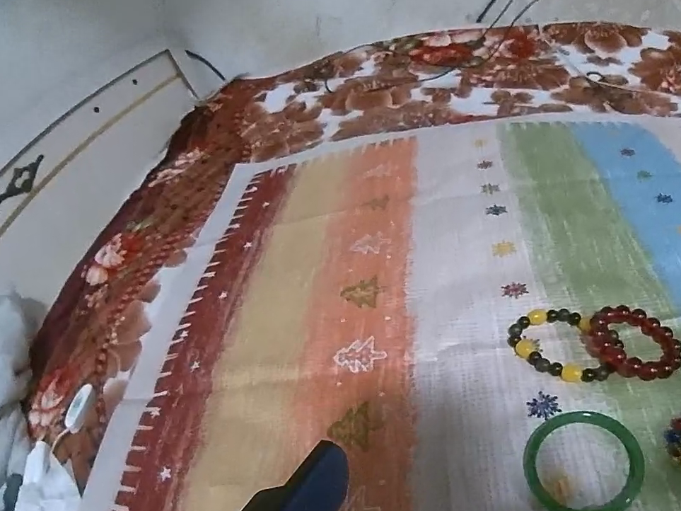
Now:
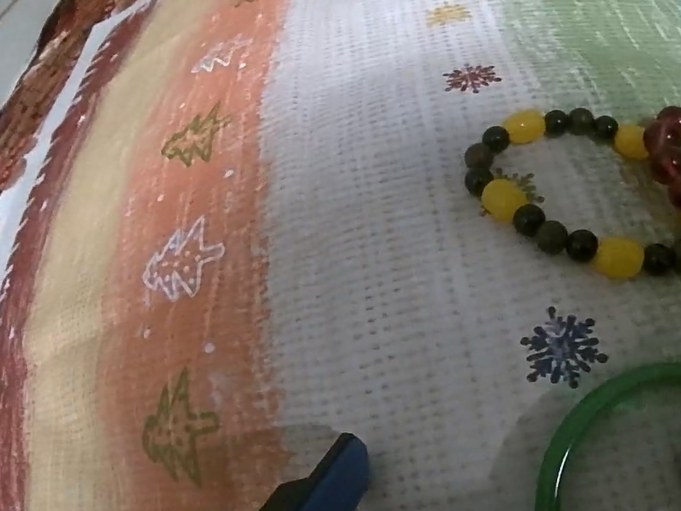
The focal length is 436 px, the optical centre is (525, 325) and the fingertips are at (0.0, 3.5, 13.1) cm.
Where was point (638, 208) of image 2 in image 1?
[585, 354]
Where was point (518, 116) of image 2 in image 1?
[534, 312]
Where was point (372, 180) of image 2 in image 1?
[466, 334]
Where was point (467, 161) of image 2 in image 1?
[509, 331]
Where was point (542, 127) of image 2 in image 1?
[545, 317]
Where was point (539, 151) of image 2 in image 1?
[543, 328]
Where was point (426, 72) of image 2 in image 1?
[492, 284]
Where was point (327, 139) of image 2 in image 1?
[443, 312]
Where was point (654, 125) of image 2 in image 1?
[595, 317]
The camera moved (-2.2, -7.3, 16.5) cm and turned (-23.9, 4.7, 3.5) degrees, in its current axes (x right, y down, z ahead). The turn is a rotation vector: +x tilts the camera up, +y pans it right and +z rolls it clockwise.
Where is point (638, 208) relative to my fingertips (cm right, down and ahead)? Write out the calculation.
Same point in image 1: (585, 354)
Lens distortion: small
With the camera's turn undone = (585, 354) rotated by (23.9, -4.7, -3.5) degrees = (547, 163)
Parallax in x = 547 − 638 = -91 px
Pixels from centre = 547 − 525 = 22 px
Depth = (focal length × move right − pixels from centre × move ahead) ÷ parallax = (436 × (-2.2) − 22 × 16.5) ÷ (-91) = (-959.2 − 363) ÷ (-91) = -1322.2 ÷ (-91) = 14.5 cm
Right of the camera ≈ 4.0 cm
Down from the camera ≈ -4.1 cm
From the fingertips = (right, down, depth) − fingertips = (4.0, -4.1, 14.5) − (0.0, 3.5, 13.1) = (4.0, -7.6, 1.4) cm
Would closing now pinch that exact spot? no
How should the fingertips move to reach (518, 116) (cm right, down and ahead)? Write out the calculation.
Same point in image 1: (534, 312)
Lens distortion: large, but it has little effect on this depth
With the camera's turn undone = (534, 312) rotated by (23.9, -4.7, -3.5) degrees = (490, 116)
Parallax in x = 490 − 518 = -28 px
Pixels from centre = 490 − 525 = -35 px
Depth = (focal length × move right − pixels from centre × move ahead) ÷ parallax = (436 × (-2.2) − (-35) × 16.5) ÷ (-28) = (-959.2 − (-577.5)) ÷ (-28) = -381.7 ÷ (-28) = 13.6 cm
Right of the camera ≈ -0.2 cm
Down from the camera ≈ -7.1 cm
From the fingertips = (right, down, depth) − fingertips = (-0.2, -7.1, 13.6) − (0.0, 3.5, 13.1) = (-0.2, -10.6, 0.5) cm
Would closing now pinch that exact spot? no
